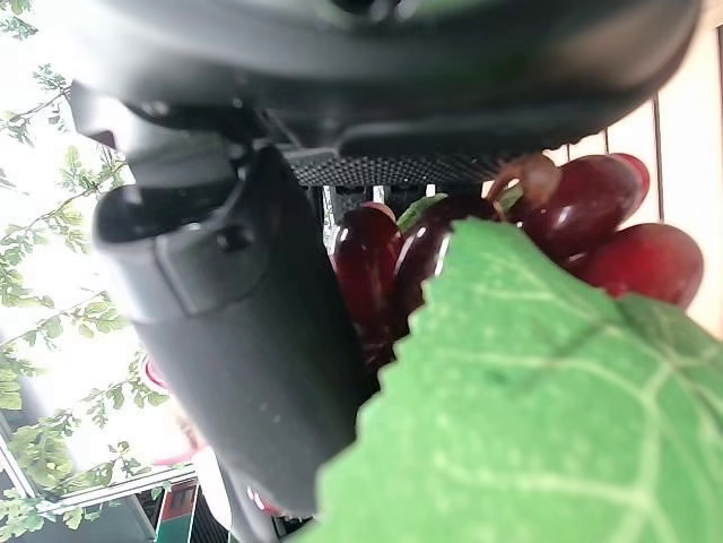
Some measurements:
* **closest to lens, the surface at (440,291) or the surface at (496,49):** the surface at (496,49)
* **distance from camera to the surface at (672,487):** 5.2 centimetres
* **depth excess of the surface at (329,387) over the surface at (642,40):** 2.7 centimetres
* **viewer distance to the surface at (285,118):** 5.4 centimetres
